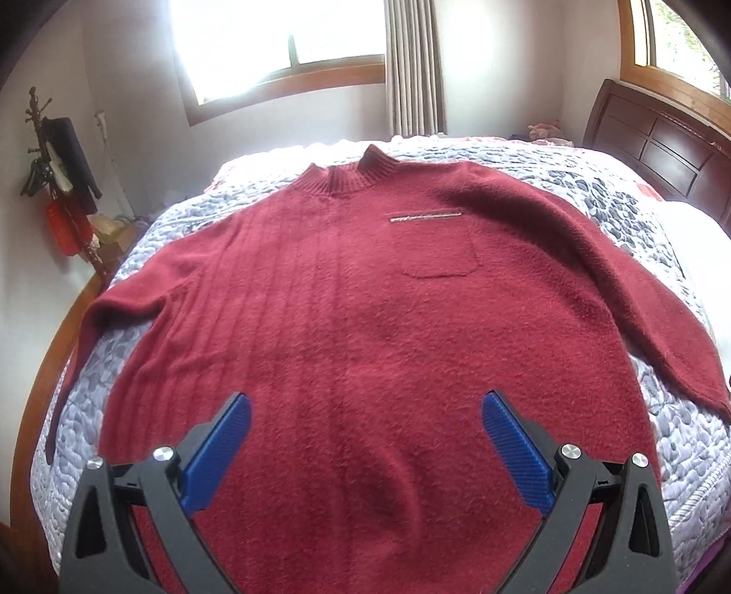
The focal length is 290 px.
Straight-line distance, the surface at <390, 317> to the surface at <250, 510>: 0.185 metres.
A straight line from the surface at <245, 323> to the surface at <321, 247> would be 0.121 metres long.
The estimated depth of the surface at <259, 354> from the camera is 0.221 metres.
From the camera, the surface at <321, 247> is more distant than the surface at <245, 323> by 0.068 metres.
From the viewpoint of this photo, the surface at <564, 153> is 0.377 metres away.
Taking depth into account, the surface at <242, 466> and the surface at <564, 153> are 0.626 metres apart.
